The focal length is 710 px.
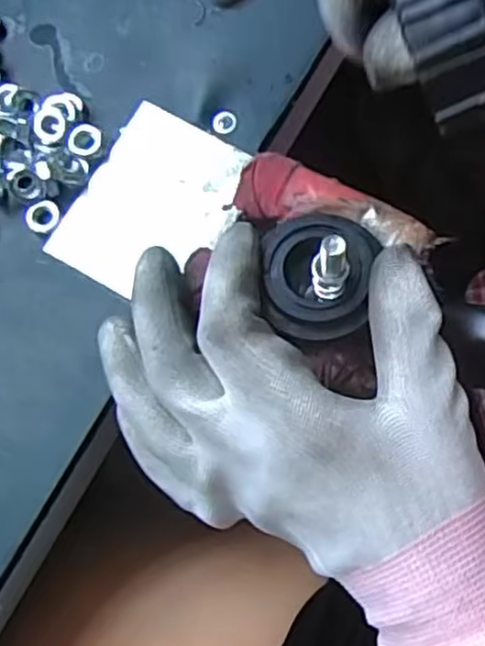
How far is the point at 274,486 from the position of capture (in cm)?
21.3

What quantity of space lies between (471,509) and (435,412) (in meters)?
0.032

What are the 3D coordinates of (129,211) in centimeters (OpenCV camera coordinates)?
(-4.3, -4.4, 28.9)

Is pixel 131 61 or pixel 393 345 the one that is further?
pixel 131 61

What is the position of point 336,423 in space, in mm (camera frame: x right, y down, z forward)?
(28, 30, 206)

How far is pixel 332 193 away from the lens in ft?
0.825

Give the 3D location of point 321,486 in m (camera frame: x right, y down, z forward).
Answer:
(0.024, 0.049, 0.205)

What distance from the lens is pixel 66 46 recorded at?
312mm

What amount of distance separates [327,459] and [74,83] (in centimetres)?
19.7

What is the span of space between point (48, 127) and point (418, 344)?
173 mm

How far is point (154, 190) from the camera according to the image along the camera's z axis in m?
0.288

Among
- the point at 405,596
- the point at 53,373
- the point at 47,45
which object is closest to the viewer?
the point at 405,596

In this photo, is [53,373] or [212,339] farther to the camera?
[53,373]

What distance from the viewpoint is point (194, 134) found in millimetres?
291

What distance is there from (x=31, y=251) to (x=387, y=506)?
173 mm

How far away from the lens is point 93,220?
0.954ft

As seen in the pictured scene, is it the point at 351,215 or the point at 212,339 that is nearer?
the point at 212,339

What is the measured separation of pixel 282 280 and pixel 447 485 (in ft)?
0.277

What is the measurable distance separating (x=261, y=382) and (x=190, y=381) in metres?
0.026

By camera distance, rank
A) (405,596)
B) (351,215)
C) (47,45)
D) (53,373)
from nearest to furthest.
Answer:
(405,596), (351,215), (53,373), (47,45)

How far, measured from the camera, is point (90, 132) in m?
0.293

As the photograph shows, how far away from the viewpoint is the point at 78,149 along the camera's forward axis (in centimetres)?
29.1

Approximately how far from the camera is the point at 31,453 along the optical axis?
277 millimetres
